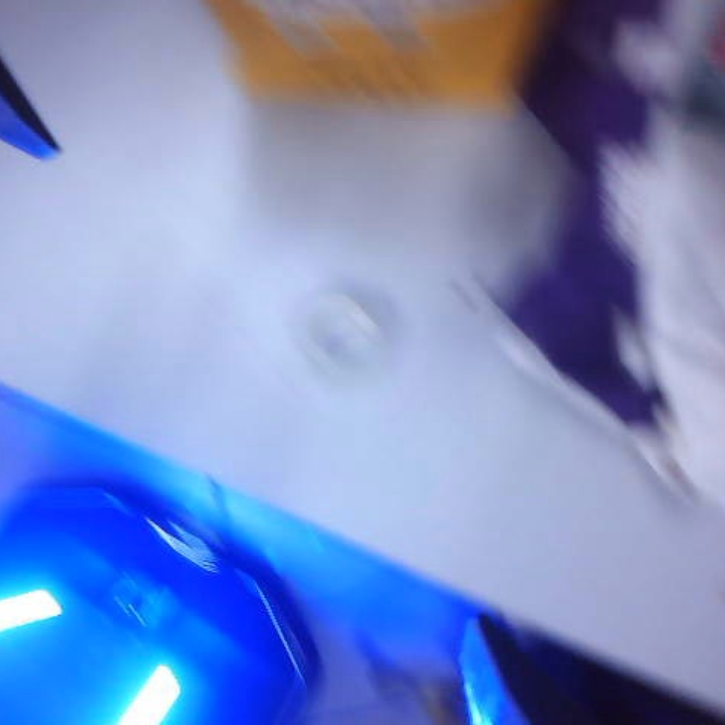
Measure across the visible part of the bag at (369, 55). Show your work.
Actual size ≈ 15.3 cm
Edge pixels: (234, 55), (533, 55)
Apparent size = 533 - 234 = 299 px
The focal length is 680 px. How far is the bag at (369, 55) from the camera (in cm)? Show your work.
Depth = focal length × actual size / apparent size = 680 × 15.3 / 299 = 34.8 cm
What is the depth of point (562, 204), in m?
0.32
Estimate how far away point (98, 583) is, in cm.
99.9
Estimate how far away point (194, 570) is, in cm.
103.7
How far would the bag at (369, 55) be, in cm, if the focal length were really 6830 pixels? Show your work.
Depth = focal length × actual size / apparent size = 6830 × 15.3 / 299 = 349.5 cm
